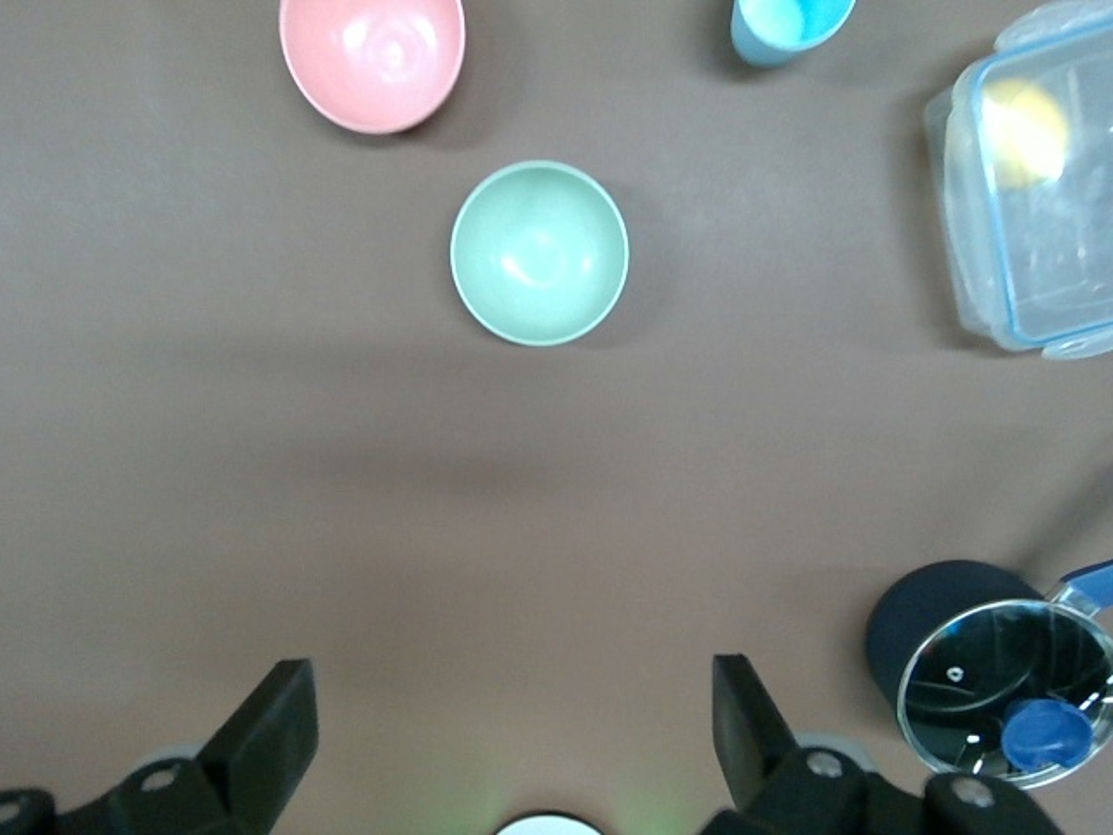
- Can the hand, opened 260 mm, get around the green bowl located at (541, 253)? Answer yes or no.
- yes
- I want to know how far the green bowl located at (541, 253) is from the camera. A rough figure will do.
- roughly 554 mm
